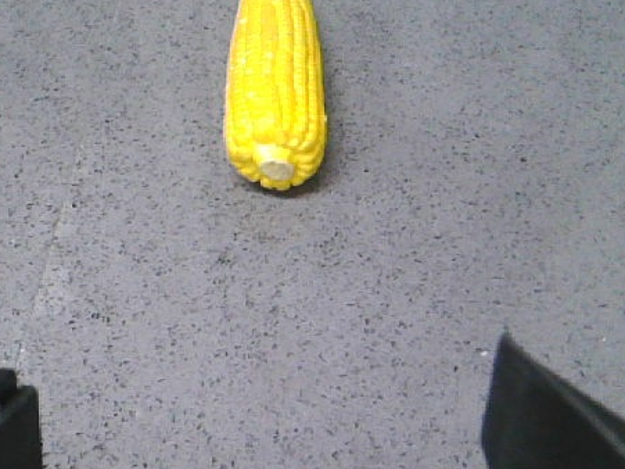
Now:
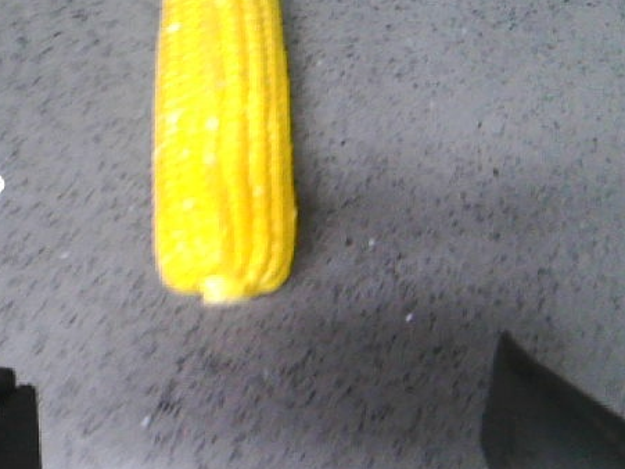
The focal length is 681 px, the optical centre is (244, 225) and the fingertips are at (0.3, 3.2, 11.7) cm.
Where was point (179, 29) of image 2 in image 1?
[247, 20]
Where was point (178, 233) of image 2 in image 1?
[242, 113]
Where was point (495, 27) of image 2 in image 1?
[470, 58]
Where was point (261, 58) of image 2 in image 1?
[302, 32]
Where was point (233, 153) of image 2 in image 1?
[283, 70]
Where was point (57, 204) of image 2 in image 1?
[151, 140]
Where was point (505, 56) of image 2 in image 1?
[478, 73]
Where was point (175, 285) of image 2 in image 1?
[239, 148]
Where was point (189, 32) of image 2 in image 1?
[254, 19]
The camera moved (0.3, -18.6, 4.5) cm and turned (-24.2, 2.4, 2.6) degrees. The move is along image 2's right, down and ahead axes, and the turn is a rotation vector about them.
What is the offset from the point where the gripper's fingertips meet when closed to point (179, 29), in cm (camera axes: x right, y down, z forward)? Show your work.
In image 1: (247, 20)
Lens distortion: small
Without the rotation = (247, 20) rotated by (24.2, -2.4, -2.6) degrees = (195, -366)
Shift in y = -366 - 29 = -395 px
Pixels from centre = -366 - 225 = -591 px
Depth = (focal length * move down - pixels from centre * move ahead) / shift = (681 * (-18.6) - (-591) * 4.5) / (-395) = (-12666.6 - (-2659.5)) / (-395) = -10007.1 / (-395) = 25.3 cm
Right of the camera = (x - centre x) * depth / focal length = (179 - 244) * 25.3 / 681 = -2.4 cm
Down from the camera = (y - centre y) * depth / focal length = (29 - 225) * 25.3 / 681 = -7.3 cm
From the fingertips = (right, down, depth) - fingertips = (-2.4, -7.3, 25.3) - (0.3, 3.2, 11.7) = (-2.7, -10.5, 13.6) cm
Would the fingertips close on that exact spot? no
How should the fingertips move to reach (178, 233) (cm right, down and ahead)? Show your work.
In image 1: (242, 113)
Lens distortion: small
Without the rotation = (242, 113) rotated by (24.2, -2.4, -2.6) degrees = (197, -226)
Shift in y = -226 - 233 = -459 px
Pixels from centre = -226 - 225 = -451 px
Depth = (focal length * move down - pixels from centre * move ahead) / shift = (681 * (-18.6) - (-451) * 4.5) / (-459) = (-12666.6 - (-2029.5)) / (-459) = -10637.1 / (-459) = 23.2 cm
Right of the camera = (x - centre x) * depth / focal length = (178 - 244) * 23.2 / 681 = -2.2 cm
Down from the camera = (y - centre y) * depth / focal length = (233 - 225) * 23.2 / 681 = 0.3 cm
From the fingertips = (right, down, depth) - fingertips = (-2.2, 0.3, 23.2) - (0.3, 3.2, 11.7) = (-2.5, -2.9, 11.5) cm
Would the fingertips close on that exact spot? no
